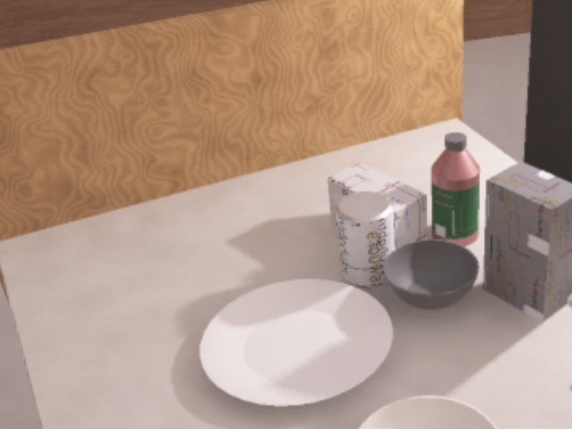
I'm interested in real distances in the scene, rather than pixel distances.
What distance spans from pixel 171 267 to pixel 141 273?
4.0 cm

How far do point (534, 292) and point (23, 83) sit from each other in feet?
2.42

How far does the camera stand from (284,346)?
3.373 ft

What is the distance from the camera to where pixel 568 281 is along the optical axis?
39.86 inches

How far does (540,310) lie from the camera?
39.53 inches

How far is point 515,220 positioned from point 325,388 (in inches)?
11.74

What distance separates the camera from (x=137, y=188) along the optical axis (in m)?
1.35

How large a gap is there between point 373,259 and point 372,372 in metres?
0.18

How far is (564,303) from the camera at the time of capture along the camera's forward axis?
103.0 cm

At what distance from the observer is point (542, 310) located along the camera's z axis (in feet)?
3.29

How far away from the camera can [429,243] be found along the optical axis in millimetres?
1109

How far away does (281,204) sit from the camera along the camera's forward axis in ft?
4.32

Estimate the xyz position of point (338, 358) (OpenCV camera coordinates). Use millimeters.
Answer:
(62, 171, 999)

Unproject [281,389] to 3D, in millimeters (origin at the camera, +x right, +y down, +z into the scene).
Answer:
(-5, 198, 957)

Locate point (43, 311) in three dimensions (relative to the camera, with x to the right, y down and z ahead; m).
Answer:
(-0.308, 0.126, 1.151)

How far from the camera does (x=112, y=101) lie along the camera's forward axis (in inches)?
49.97

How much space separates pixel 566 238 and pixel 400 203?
0.801 feet
